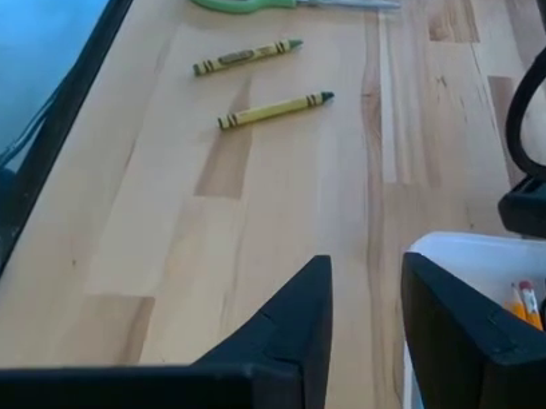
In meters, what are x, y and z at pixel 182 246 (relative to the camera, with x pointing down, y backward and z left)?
(0.025, -0.270, 0.054)

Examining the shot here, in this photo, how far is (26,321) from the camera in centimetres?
25.2

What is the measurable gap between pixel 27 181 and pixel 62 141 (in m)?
0.04

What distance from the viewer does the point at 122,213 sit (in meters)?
0.28

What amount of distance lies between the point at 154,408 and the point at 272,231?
234mm

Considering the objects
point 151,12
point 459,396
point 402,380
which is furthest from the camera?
point 151,12

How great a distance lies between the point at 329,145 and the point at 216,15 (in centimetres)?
17.8

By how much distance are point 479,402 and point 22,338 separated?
25.3cm

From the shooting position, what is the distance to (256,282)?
254 millimetres

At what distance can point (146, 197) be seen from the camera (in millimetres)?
291

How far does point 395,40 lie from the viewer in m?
0.36

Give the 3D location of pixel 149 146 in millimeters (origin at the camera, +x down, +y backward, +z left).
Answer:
(-41, -313, 85)

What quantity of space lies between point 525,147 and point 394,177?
102 millimetres

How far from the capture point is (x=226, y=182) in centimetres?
29.3

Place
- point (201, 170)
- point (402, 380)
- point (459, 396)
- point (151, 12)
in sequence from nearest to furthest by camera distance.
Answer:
point (459, 396)
point (402, 380)
point (201, 170)
point (151, 12)

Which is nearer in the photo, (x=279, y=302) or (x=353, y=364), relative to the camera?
(x=279, y=302)

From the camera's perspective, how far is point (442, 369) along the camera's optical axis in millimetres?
71

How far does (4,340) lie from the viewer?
0.25 metres

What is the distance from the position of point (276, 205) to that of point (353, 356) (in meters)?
0.10

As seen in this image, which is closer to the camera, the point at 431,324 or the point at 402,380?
the point at 431,324

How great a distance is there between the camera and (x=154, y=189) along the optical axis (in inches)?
11.56

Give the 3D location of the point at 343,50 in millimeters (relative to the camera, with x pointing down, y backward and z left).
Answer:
(-130, -357, -59)

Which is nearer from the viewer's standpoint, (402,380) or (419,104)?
(402,380)
